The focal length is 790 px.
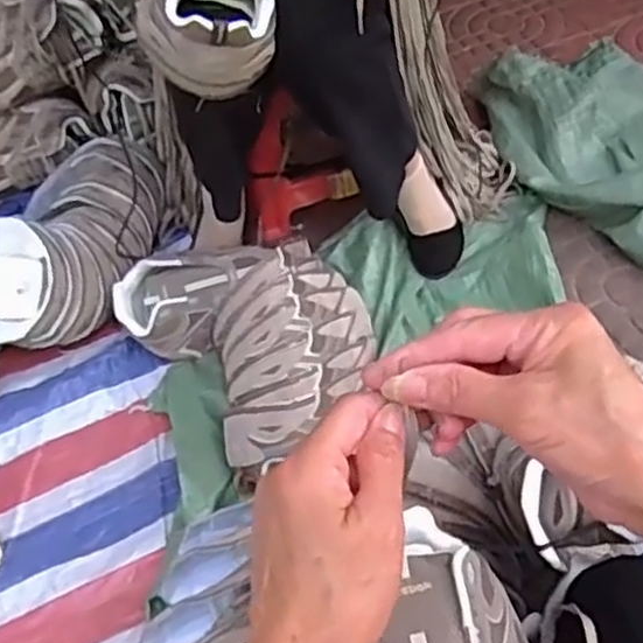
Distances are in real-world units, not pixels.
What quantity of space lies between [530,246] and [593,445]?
2.918ft

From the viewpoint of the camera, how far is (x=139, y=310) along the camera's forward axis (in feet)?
3.744

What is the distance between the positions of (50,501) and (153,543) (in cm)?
15.9

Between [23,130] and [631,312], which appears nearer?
[631,312]

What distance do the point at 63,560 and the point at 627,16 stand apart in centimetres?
145.8

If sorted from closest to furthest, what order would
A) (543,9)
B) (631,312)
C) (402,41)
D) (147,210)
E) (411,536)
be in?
1. (411,536)
2. (402,41)
3. (631,312)
4. (147,210)
5. (543,9)

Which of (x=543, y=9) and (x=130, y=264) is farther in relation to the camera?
(x=543, y=9)

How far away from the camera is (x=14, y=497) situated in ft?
3.478

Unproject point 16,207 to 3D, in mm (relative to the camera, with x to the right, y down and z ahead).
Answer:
(-535, -202, 1398)

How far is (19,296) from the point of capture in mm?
1117

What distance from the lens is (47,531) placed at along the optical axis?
102.0 centimetres

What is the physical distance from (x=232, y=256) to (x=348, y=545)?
2.866ft

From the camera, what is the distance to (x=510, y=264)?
3.822ft

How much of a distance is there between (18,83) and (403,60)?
66.5 centimetres

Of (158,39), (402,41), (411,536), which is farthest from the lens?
(402,41)

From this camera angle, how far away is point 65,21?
4.222 feet

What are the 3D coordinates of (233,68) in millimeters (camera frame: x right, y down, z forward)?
(-94, -273, 847)

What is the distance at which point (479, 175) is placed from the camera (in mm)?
1236

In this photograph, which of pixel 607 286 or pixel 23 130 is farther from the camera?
pixel 23 130

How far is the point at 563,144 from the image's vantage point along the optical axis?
4.252ft

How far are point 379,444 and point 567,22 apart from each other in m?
1.508

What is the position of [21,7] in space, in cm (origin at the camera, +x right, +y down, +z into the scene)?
(-48.7, -51.0, 127.7)

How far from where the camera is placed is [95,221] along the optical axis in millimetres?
1167
